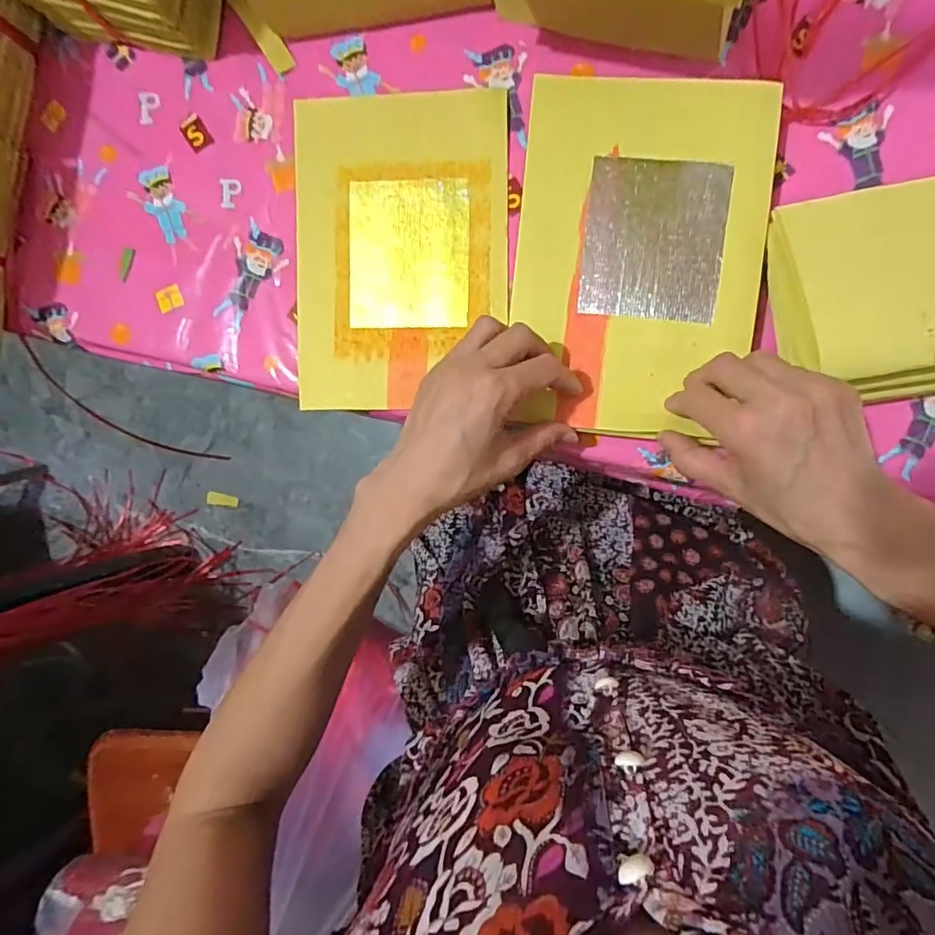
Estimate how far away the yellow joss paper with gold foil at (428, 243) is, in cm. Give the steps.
Endpoints: (400, 93), (400, 410)
Physical size ≈ 23.4 cm
Size in the image = 410 − 93 = 317 px
Focal length ≈ 540 px
Depth = focal length × physical size ÷ size in the image = 540 × 23.4 ÷ 317 = 39.9 cm
